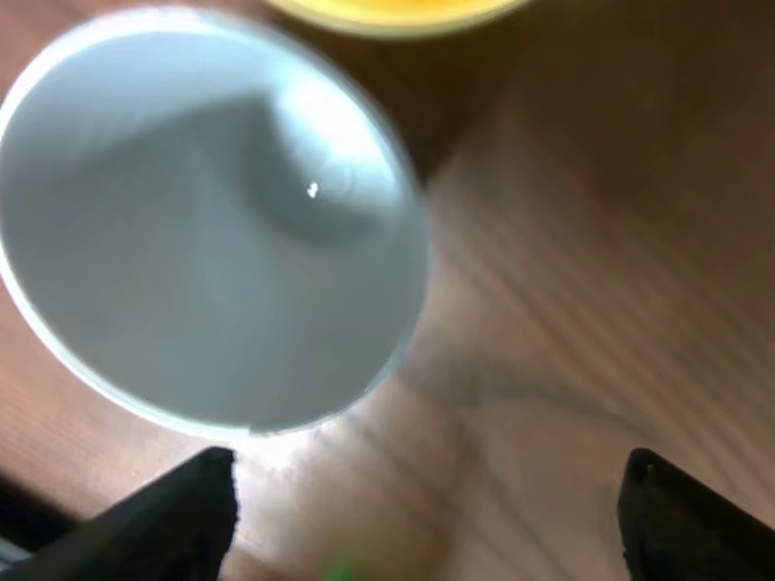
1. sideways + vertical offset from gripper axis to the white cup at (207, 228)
left 6.1 cm, then up 2.2 cm
